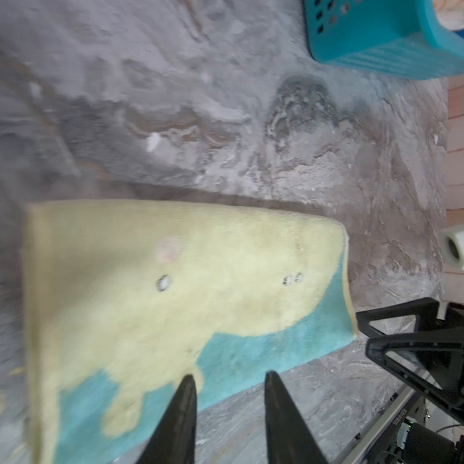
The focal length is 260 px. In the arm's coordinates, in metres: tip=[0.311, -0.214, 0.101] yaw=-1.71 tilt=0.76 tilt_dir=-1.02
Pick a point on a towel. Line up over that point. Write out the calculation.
Towel: pixel (166, 290)
Going straight down, the gripper lands at: (156, 331)
Gap right in the picture ≈ 0.006 m
Gap up in the picture ≈ 0.021 m
Picture right, in the arm's axes = (cos(yaw), sin(yaw)) = (cos(-1.71), sin(-1.71)) = (-0.139, -0.990)
Picture up, in the arm's axes = (-sin(yaw), cos(yaw)) = (0.990, -0.139)
Move = gap right × picture right + gap up × picture up = 0.006 × (-0.139, -0.990) + 0.021 × (0.990, -0.139) = (0.020, -0.009) m
New position = tip + move = (0.311, -0.214) + (0.020, -0.009) = (0.331, -0.223) m
Distance to move = √(0.020² + (-0.009)²) = 0.022 m
Already lined up (within 0.02 m)? 0.022 ≥ 0.02, so no
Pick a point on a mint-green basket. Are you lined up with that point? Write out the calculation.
Mint-green basket: pixel (383, 36)
Going straight down, the gripper lands at: (156, 331)
Gap right in the picture ≈ 0.159 m
Gap up in the picture ≈ 0.194 m
Picture right, in the arm's axes = (cos(yaw), sin(yaw)) = (cos(-1.71), sin(-1.71)) = (-0.139, -0.990)
Picture up, in the arm's axes = (-sin(yaw), cos(yaw)) = (0.990, -0.139)
Move = gap right × picture right + gap up × picture up = 0.159 × (-0.139, -0.990) + 0.194 × (0.990, -0.139) = (0.170, -0.184) m
New position = tip + move = (0.311, -0.214) + (0.170, -0.184) = (0.481, -0.398) m
Distance to move = √(0.170² + (-0.184)²) = 0.251 m
Lined up (within 0.02 m)? 0.251 ≥ 0.02, so no
